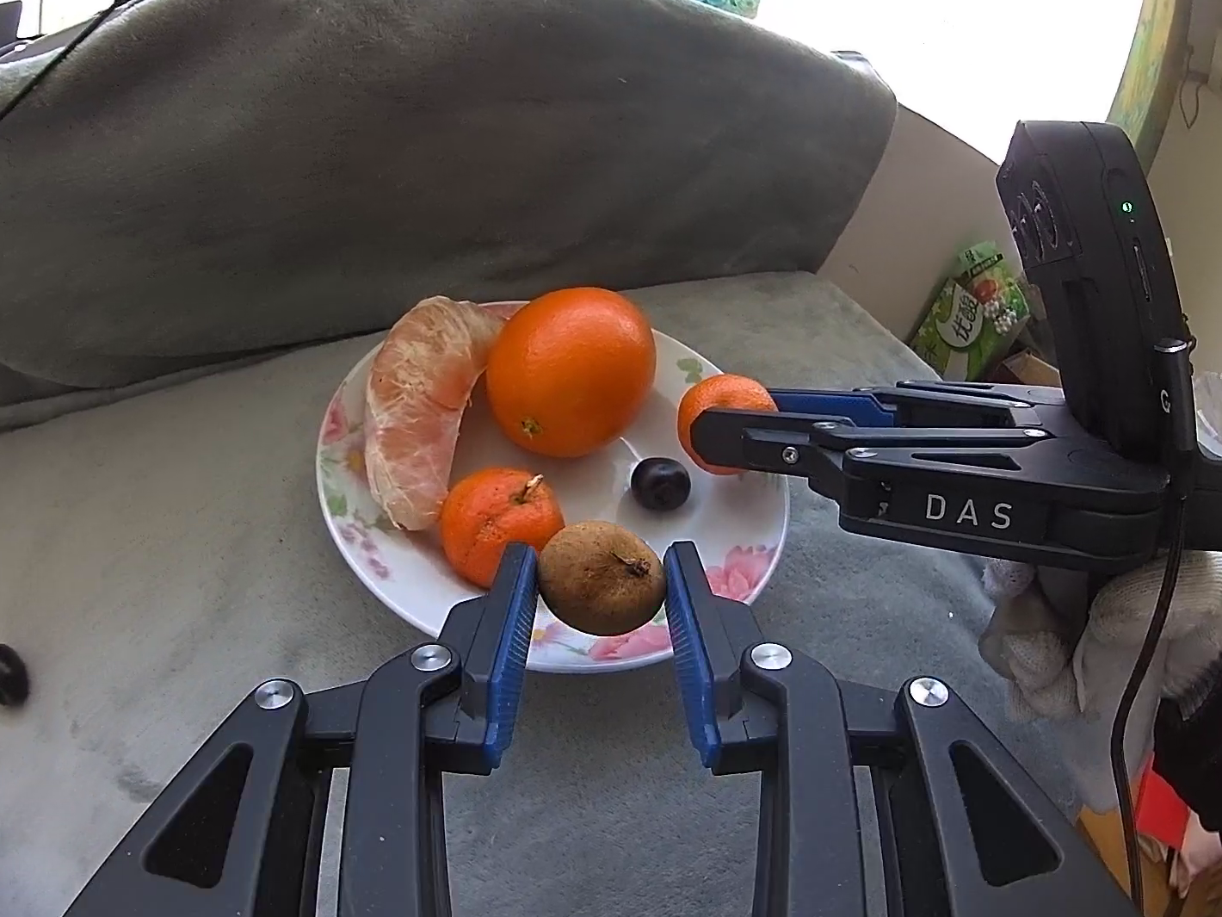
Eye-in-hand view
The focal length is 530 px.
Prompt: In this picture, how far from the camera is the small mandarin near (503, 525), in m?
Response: 0.157 meters or so.

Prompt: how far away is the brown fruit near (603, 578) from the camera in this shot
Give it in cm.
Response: The brown fruit near (603, 578) sits about 10.9 centimeters away.

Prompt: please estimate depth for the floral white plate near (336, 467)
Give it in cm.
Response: Roughly 16.5 centimeters from the viewpoint.

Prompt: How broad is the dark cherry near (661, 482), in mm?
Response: 24 millimeters, roughly.

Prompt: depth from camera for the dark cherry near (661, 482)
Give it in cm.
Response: Approximately 20.3 centimeters.

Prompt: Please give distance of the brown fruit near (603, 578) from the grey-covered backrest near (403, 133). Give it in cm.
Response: ~19.9 centimeters

